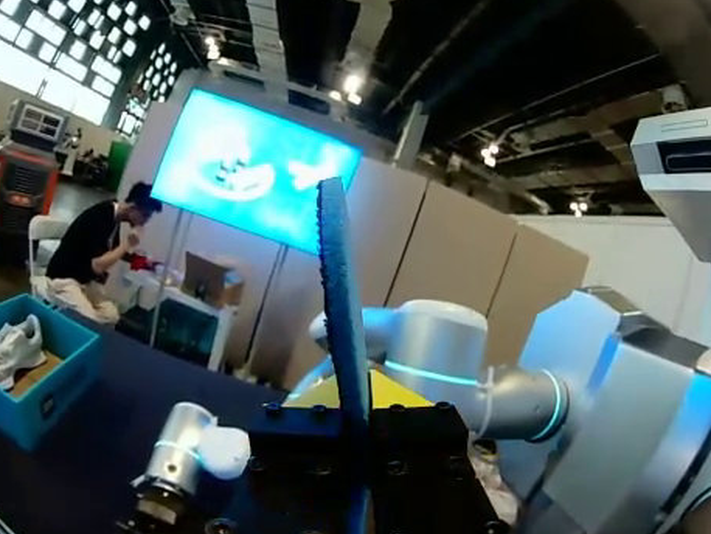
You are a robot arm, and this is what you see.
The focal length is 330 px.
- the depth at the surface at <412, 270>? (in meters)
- Approx. 2.23 meters
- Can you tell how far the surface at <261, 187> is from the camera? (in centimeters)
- Approx. 167 centimeters
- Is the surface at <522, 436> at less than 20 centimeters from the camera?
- No
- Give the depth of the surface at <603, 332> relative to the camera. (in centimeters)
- Approx. 38 centimeters
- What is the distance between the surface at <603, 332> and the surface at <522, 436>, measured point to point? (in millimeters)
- Approx. 199 millimeters
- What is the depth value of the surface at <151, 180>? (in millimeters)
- Approx. 2095 millimeters
